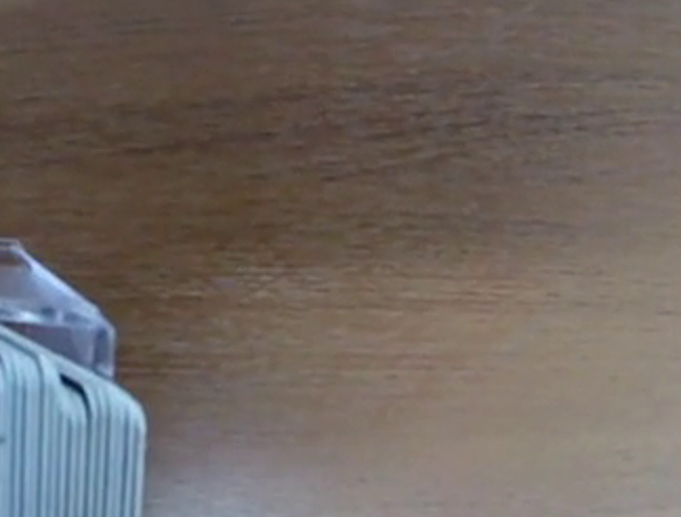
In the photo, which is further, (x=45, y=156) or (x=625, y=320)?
(x=625, y=320)

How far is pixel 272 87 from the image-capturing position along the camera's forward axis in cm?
16.3

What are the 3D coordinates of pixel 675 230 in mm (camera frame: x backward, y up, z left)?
(-180, 4, -73)

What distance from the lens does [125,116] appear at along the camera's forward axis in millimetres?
159

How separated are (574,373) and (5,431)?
0.127 metres

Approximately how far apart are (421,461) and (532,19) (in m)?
0.090

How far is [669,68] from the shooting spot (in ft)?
0.580

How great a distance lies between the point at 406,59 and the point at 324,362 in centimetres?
5.9

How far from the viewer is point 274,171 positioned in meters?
0.165

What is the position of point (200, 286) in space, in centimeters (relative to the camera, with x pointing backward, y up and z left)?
(-16.4, -0.5, 2.6)

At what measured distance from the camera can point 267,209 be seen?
6.50 inches

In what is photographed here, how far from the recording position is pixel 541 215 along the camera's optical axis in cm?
17.4

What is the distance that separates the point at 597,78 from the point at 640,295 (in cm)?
4.5

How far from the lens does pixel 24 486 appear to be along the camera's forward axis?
8.3cm

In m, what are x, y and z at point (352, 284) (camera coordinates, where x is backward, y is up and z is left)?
(-0.169, -0.005, -0.002)

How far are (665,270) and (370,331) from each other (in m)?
0.066

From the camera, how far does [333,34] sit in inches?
6.47

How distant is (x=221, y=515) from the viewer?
16.9 cm

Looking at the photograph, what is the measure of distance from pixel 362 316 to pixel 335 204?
0.022m
